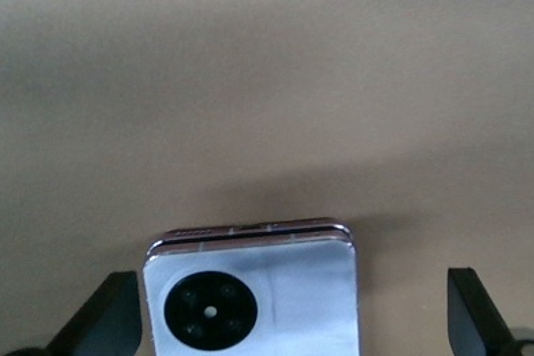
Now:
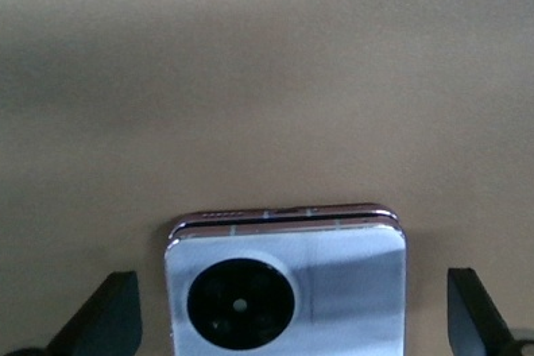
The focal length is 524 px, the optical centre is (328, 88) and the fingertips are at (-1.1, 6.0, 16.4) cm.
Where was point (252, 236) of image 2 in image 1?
[218, 251]
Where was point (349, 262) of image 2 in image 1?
[304, 271]
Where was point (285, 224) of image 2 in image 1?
[247, 239]
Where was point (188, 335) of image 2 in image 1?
[166, 339]
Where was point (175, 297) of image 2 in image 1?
[154, 306]
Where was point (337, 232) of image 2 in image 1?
[292, 246]
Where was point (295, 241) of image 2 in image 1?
[256, 254]
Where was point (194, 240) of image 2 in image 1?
[168, 257]
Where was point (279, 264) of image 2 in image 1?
[242, 276]
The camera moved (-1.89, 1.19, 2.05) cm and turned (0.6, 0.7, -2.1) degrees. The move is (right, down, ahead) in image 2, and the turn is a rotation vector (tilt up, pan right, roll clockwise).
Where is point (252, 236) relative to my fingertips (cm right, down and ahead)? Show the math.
Match in image 1: (218, 251)
Lens distortion: small
With the camera's turn undone = (218, 251) rotated by (-0.6, -0.7, 2.1) degrees = (205, 253)
Parallax in x = 205 - 252 = -47 px
Pixels from centre = 205 - 328 = -123 px
Depth = (focal length × move right - pixels from centre × move ahead) / parallax = (524 × (-1.89) - (-123) × 2.05) / (-47) = (-990.36 - (-252.15)) / (-47) = -738.21 / (-47) = 15.7 cm
Right of the camera = (x - centre x) × depth / focal length = (252 - 328) × 15.7 / 524 = -2.3 cm
Down from the camera = (y - centre y) × depth / focal length = (236 - 88) × 15.7 / 524 = 4.4 cm
From the fingertips = (right, down, depth) - fingertips = (-2.3, 4.4, 15.7) - (-1.1, 6.0, 16.4) = (-1.2, -1.6, -0.7) cm
Between the fingers? maybe
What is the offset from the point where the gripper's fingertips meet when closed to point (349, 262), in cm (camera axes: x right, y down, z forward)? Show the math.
Match in image 1: (304, 271)
Lens distortion: small
With the camera's turn undone = (304, 271) rotated by (-0.6, -0.7, 2.1) degrees = (291, 276)
Parallax in x = 291 - 349 = -58 px
Pixels from centre = 291 - 328 = -37 px
Depth = (focal length × move right - pixels from centre × move ahead) / parallax = (524 × (-1.89) - (-37) × 2.05) / (-58) = (-990.36 - (-75.85)) / (-58) = -914.51 / (-58) = 15.8 cm
Right of the camera = (x - centre x) × depth / focal length = (349 - 328) × 15.8 / 524 = 0.6 cm
Down from the camera = (y - centre y) × depth / focal length = (262 - 88) × 15.8 / 524 = 5.2 cm
From the fingertips = (right, down, depth) - fingertips = (0.6, 5.2, 15.8) - (-1.1, 6.0, 16.4) = (1.7, -0.8, -0.6) cm
Between the fingers? yes
